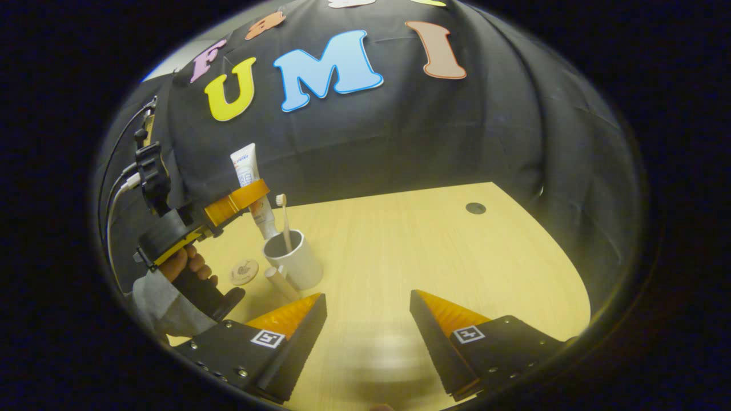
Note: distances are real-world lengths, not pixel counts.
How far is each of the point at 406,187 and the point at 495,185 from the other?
30.7cm

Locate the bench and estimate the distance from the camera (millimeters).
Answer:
(428, 251), 326 millimeters

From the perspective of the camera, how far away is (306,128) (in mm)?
523

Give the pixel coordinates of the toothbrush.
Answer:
(284,220)

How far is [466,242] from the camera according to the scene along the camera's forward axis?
0.321m

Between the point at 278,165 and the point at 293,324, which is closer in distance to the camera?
the point at 293,324

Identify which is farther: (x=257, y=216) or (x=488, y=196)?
(x=488, y=196)

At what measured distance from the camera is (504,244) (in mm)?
287

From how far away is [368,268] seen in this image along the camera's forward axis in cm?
32.0

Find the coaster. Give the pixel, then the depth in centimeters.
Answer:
(245, 272), 34.4 centimeters

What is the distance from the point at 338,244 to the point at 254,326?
0.323 m

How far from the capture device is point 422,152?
1.690 feet

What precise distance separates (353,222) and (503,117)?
2.015 ft

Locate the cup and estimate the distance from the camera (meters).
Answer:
(297, 260), 0.257 meters

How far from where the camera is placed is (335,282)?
0.984 feet

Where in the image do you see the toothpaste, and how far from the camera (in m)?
(246, 171), 0.232 m

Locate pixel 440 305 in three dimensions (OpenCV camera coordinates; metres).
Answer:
(0.053, 0.077, 0.109)

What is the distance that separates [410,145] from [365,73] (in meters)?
0.295

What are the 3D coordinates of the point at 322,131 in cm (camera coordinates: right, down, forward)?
(-14.0, -28.6, 52.1)

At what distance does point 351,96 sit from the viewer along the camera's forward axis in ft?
1.470

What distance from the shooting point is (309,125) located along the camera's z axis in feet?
1.697

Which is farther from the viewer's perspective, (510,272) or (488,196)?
(488,196)
